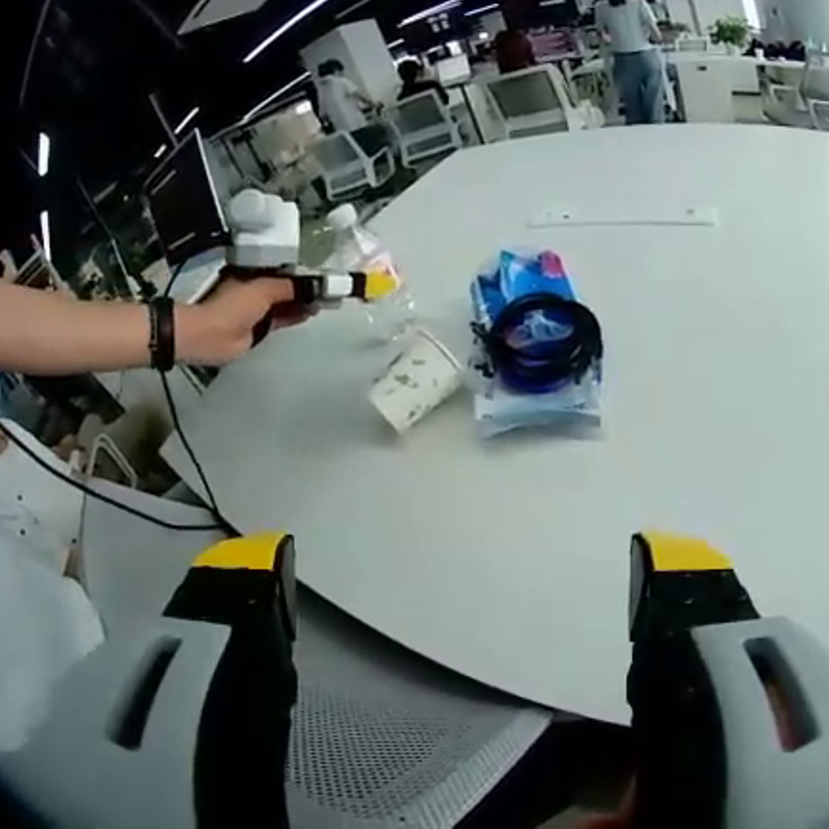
What's the grasp width for the white paper cup near (421,379) in inches?
Answer: 2.2 inches
What's the z-distance of the bottle near (358,247) from the camera in inches?
Answer: 17.5 inches
Can u tell how long the white paper cup near (421,379) is
[inches]
Answer: 3.2 inches
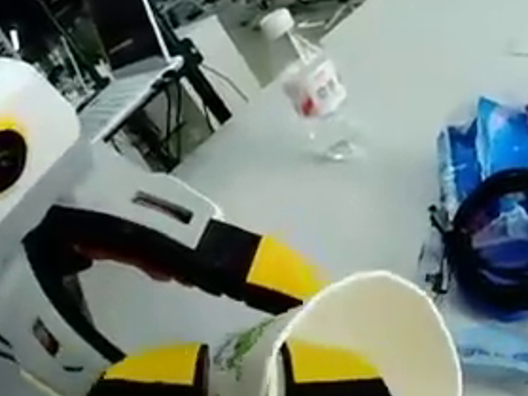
What's the grasp width for the bottle near (301,69) in inches?
Answer: 2.2 inches
What's the z-distance of the white paper cup near (373,315) from the camera in inches?
Answer: 4.4 inches
